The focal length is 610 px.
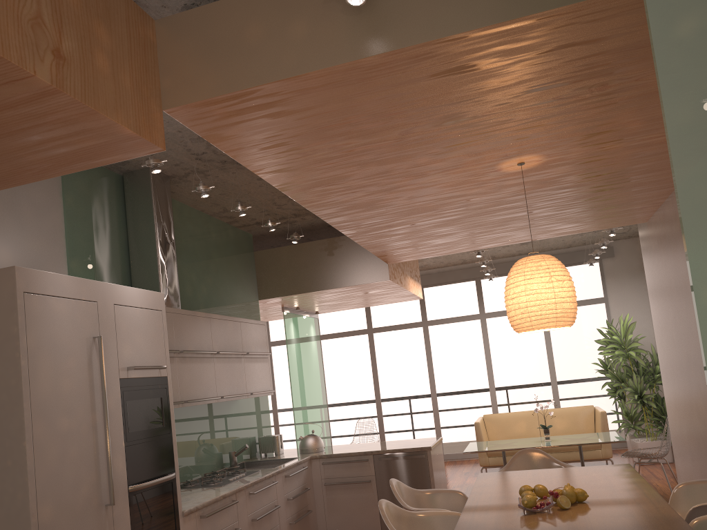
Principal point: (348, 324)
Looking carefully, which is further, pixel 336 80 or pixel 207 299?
pixel 207 299

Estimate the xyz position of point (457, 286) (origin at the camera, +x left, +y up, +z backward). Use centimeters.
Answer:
(-192, 68, -1079)

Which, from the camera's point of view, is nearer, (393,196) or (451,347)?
(393,196)

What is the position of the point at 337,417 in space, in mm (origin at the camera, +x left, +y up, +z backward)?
(207, -1734, -11272)

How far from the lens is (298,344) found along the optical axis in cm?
818

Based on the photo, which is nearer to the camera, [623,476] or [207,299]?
[623,476]

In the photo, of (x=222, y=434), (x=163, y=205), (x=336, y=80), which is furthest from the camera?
(x=222, y=434)

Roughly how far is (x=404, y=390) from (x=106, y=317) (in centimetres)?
805

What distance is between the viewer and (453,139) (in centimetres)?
323

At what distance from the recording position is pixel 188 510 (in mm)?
3832

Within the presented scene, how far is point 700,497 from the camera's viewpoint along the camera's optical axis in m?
3.88

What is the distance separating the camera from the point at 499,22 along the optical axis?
2.17m

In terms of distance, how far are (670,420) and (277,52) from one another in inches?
214

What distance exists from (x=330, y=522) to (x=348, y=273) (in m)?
2.62

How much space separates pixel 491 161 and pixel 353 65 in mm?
1543

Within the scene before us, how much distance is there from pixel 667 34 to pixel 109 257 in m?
4.21

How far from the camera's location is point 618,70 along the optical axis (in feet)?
8.63

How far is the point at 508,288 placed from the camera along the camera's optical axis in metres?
3.63

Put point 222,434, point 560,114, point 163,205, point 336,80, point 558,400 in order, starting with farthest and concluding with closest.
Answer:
1. point 558,400
2. point 222,434
3. point 163,205
4. point 560,114
5. point 336,80

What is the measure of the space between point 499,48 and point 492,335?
8.54 m

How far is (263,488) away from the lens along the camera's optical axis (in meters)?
4.81

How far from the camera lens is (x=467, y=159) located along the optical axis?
3547 millimetres

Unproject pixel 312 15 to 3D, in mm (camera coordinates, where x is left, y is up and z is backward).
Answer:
(142, 1203, -2375)
